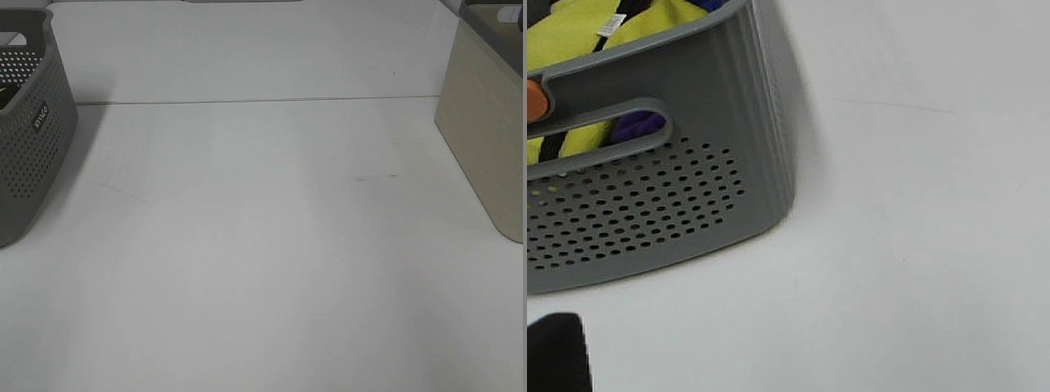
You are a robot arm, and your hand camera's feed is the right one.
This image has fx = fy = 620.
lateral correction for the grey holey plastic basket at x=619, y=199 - left
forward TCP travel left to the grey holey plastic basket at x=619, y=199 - 24 centimetres
